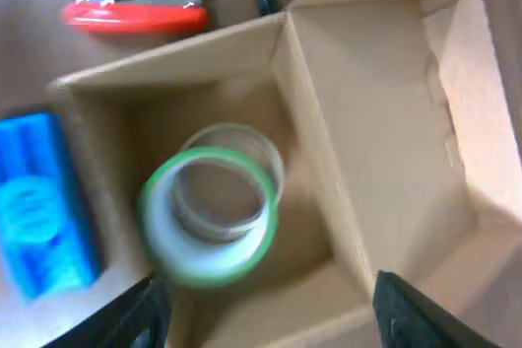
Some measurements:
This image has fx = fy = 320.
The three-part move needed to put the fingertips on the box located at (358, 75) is 5.6 centimetres right, 3.9 centimetres up and 15.6 centimetres forward.
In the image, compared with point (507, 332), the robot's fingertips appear higher.
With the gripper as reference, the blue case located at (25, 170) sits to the left.
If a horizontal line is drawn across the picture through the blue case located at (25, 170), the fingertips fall below it.
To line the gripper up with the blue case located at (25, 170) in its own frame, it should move 19.3 centimetres left and 3.0 centimetres down.
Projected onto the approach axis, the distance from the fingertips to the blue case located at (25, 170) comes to 14.8 centimetres.
